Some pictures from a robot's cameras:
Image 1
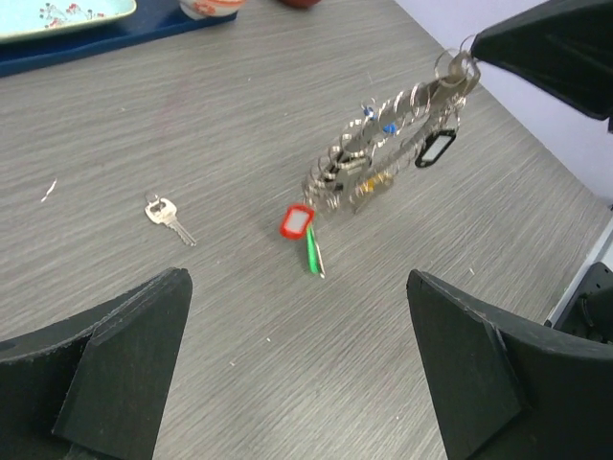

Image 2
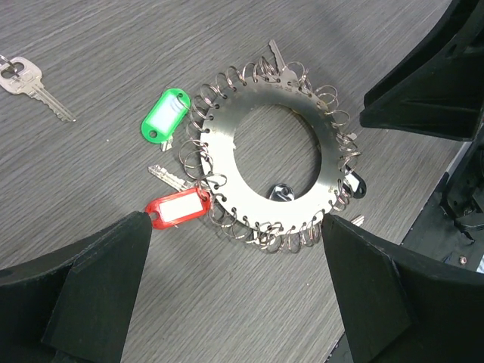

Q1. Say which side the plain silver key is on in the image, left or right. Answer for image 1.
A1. Left

